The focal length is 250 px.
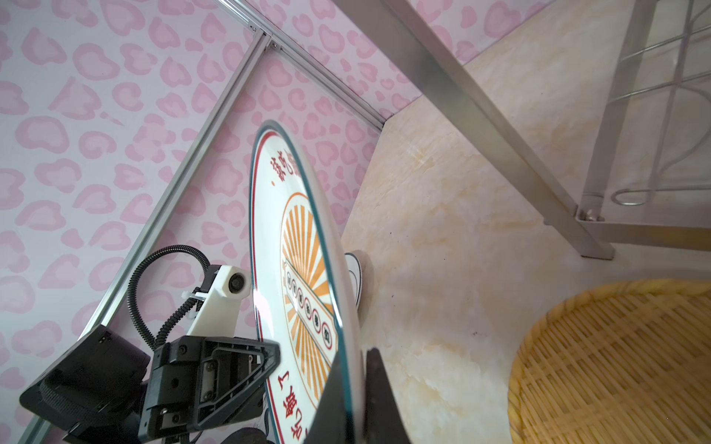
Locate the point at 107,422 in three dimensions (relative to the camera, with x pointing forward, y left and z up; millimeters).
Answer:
(233, 231, -176)

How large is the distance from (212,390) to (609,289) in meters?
0.321

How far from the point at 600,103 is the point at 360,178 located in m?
0.595

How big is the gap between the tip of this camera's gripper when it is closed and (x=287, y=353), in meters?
0.115

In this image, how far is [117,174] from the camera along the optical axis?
531 millimetres

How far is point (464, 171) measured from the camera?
0.387 meters

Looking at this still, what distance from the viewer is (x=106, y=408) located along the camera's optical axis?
228mm

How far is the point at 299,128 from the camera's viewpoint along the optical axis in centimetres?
71.8

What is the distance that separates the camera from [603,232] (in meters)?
0.165

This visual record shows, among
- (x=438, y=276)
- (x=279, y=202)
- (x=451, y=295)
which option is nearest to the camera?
(x=279, y=202)

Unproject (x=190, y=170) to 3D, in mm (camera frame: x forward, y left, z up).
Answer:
(558, 364, 110)

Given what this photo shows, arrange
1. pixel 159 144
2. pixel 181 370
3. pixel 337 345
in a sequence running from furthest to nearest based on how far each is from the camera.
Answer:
pixel 159 144, pixel 181 370, pixel 337 345

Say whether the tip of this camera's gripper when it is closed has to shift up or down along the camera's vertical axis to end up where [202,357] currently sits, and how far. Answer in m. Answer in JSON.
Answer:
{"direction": "down", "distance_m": 0.061}

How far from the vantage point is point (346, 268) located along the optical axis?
2.88 inches

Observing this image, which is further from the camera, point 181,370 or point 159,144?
point 159,144

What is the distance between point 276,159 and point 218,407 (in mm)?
195

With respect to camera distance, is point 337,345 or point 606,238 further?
point 606,238

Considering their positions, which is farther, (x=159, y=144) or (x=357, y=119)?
(x=357, y=119)

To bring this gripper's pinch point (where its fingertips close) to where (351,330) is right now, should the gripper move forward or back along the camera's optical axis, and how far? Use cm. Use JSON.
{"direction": "back", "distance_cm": 2.6}

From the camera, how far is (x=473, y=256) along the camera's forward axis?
31.0cm

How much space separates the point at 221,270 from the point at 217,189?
0.414 meters

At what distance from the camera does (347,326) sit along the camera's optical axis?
6.9cm

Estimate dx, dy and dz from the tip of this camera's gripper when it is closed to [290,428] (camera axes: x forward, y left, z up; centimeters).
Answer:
(7.6, 4.4, -8.2)

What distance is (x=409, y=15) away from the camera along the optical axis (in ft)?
0.336

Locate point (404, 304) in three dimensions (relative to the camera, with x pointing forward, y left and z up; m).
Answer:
(0.373, -0.079, -0.114)

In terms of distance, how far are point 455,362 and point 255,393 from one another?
20.5 cm
